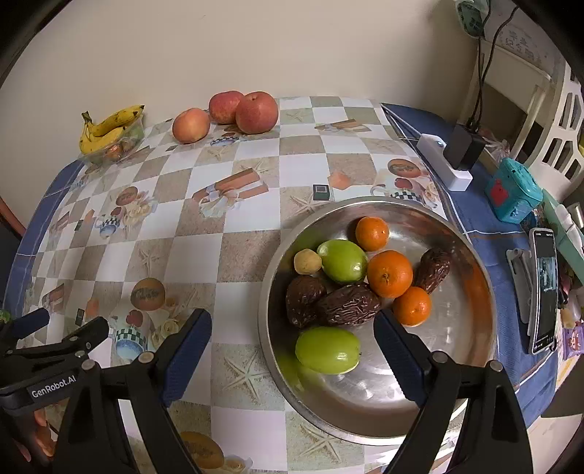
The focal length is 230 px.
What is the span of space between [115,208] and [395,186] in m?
0.436

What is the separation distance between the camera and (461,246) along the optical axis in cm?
19.2

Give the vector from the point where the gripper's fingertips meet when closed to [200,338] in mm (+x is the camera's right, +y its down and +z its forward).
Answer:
(-44, 5, -34)

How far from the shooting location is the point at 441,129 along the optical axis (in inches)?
14.79

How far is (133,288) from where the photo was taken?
8.57 inches

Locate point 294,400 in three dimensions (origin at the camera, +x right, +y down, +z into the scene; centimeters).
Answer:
(0.3, 10.6, 13.3)

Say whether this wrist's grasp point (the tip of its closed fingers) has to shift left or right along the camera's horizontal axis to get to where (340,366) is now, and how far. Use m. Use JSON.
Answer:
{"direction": "right", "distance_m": 0.035}

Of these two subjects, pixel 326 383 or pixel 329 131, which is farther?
pixel 329 131

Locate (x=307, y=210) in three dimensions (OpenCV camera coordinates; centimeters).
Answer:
(1.9, -4.7, 25.9)

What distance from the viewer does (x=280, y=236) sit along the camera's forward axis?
9.61 inches

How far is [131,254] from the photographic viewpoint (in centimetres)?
24.2

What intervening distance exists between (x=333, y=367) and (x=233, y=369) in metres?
0.089

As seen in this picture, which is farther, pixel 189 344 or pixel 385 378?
pixel 385 378

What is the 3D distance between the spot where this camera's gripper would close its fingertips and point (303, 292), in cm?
5.3

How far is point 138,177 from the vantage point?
318 mm

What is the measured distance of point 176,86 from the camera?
0.371 metres

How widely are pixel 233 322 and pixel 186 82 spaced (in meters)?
0.524

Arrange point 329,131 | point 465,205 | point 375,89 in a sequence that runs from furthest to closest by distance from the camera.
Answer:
point 375,89
point 329,131
point 465,205

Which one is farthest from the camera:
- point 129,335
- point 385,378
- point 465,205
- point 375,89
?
point 375,89

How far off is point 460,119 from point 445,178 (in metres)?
0.342

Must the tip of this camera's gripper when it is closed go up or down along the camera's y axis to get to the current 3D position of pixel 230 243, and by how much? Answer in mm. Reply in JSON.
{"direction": "up", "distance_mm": 45}

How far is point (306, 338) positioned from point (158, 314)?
0.521 feet

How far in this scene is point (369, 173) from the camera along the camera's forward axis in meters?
0.278

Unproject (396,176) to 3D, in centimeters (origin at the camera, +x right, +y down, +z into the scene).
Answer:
(14.5, -10.2, 27.3)

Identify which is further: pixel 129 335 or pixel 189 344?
pixel 129 335

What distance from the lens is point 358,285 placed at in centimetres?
17.5

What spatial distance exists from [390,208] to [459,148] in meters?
0.173
